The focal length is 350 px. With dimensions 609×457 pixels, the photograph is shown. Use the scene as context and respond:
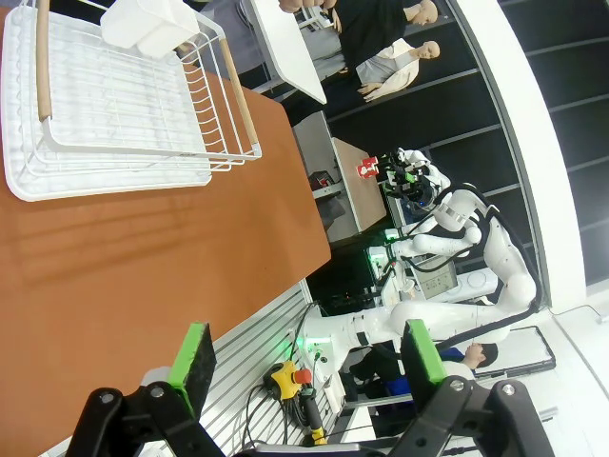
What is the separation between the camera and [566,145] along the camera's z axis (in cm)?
305.5

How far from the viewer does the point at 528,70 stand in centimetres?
294.2

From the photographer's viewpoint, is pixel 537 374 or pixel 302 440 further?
pixel 537 374

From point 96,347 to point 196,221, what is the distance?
1.009 ft

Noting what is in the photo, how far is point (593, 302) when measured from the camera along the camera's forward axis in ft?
9.67

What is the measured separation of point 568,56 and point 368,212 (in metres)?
3.32

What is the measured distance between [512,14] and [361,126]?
237.9 centimetres

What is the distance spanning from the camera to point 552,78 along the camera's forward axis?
9.596 ft

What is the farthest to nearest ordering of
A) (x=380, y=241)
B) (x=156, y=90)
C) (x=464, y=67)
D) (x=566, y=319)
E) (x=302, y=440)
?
(x=464, y=67) > (x=566, y=319) > (x=380, y=241) > (x=302, y=440) > (x=156, y=90)

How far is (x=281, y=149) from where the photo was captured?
106.7 cm

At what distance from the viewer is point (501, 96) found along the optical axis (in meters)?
3.13

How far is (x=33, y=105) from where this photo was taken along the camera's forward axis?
333mm

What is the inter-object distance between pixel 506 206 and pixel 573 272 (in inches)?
46.29

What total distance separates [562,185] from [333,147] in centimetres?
291.3

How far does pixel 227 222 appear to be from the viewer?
27.47 inches

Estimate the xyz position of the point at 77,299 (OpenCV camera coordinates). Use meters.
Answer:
(-0.273, 0.079, 0.348)

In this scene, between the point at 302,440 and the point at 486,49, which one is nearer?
the point at 302,440

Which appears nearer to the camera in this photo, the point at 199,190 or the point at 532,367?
the point at 199,190

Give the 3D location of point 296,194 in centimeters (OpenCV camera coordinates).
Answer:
(-2.5, -12.2, 107.9)

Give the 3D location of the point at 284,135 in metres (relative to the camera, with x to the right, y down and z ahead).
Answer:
(-0.068, -0.328, 1.125)

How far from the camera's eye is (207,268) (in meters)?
0.60

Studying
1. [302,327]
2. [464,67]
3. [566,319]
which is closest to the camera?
[302,327]

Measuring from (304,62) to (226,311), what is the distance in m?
1.27
